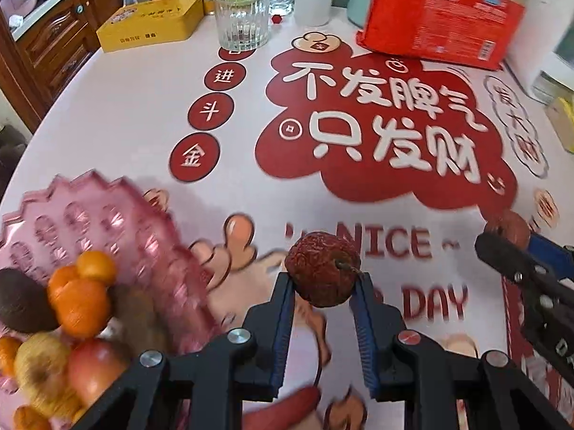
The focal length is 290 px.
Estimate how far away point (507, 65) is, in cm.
47.6
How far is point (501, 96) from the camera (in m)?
0.410
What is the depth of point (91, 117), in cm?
29.8
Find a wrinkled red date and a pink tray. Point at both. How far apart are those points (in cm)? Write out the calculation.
Wrinkled red date: pixel (321, 276), depth ≈ 11.4 cm
Pink tray: pixel (97, 210), depth ≈ 19.2 cm
Difference in the image plane ≈ 18.6 cm
Depth difference = 19.2 − 11.4 = 7.8 cm
Total distance = √(difference in the image plane² + depth difference²) = √(18.6² + 7.8²) = 20.2 cm
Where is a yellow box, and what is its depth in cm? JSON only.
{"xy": [152, 22], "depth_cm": 34.5}
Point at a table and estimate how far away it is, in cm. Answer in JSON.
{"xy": [121, 124], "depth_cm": 29.5}
